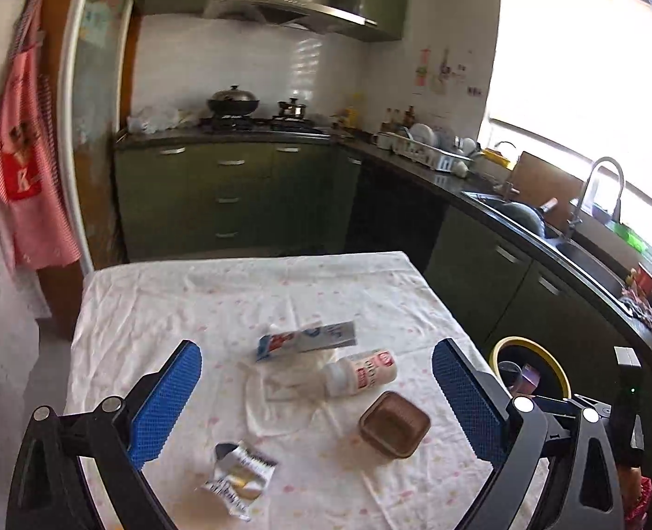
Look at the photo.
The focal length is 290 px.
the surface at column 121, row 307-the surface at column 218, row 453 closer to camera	surface at column 218, row 453
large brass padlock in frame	NO
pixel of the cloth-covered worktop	column 167, row 304
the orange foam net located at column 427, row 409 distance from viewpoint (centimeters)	No orange foam net visible
